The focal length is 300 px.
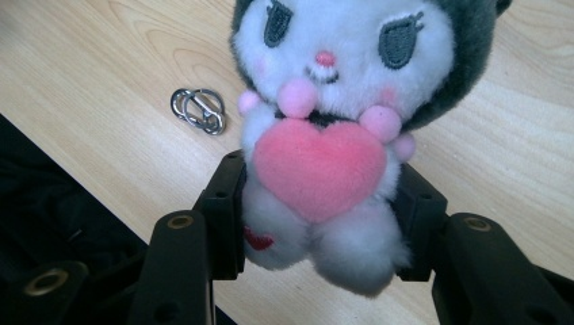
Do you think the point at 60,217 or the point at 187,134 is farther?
the point at 60,217

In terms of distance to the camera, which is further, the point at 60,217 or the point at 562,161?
the point at 60,217

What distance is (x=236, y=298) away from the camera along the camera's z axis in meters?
0.22

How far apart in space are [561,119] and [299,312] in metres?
0.22

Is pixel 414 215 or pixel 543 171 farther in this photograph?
pixel 543 171

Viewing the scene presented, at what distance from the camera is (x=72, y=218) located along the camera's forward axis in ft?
1.06

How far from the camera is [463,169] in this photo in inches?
7.76

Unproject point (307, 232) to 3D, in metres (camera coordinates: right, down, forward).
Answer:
(0.005, 0.016, 0.065)

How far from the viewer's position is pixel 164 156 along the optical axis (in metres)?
0.23

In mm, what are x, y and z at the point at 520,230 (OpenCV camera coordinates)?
(153, 45, 191)

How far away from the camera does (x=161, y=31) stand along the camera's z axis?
0.24m

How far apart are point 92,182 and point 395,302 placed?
0.843 ft

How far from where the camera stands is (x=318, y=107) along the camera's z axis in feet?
0.21

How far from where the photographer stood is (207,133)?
222 mm

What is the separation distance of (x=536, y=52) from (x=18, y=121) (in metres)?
0.41

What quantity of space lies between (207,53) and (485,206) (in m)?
0.23

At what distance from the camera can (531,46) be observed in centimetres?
19.0
